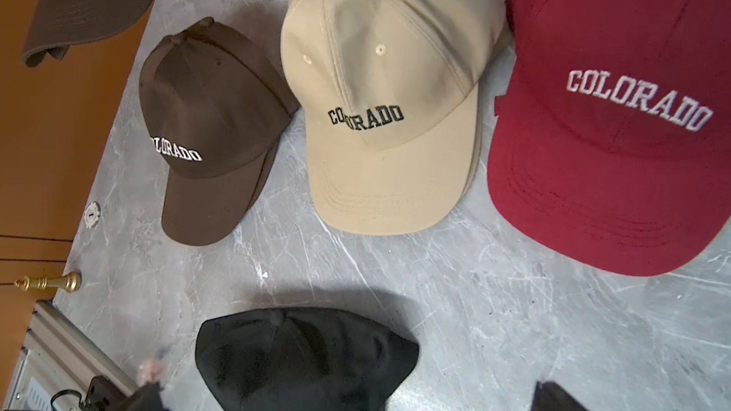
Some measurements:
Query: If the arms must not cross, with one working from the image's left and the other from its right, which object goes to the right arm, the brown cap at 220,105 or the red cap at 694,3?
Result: the red cap
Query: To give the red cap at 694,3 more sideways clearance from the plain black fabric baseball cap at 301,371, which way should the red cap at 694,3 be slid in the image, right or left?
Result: right
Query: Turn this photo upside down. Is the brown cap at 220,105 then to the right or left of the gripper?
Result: right
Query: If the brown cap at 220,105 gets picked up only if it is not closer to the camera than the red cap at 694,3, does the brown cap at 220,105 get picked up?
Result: yes
